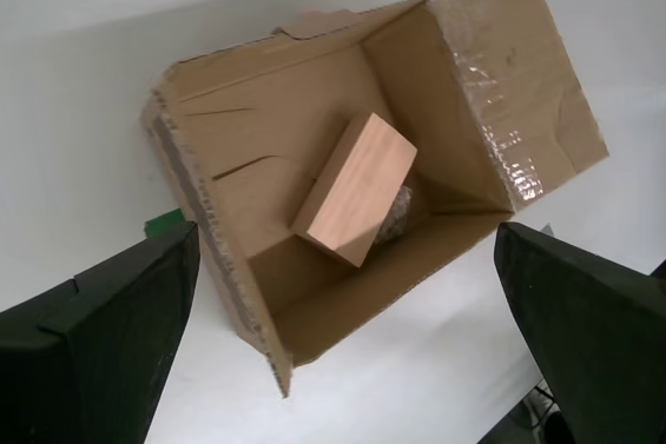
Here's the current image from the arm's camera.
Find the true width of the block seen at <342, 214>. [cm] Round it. about 7 cm
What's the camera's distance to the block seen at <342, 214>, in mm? about 387 mm
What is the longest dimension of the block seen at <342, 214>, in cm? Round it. about 12 cm
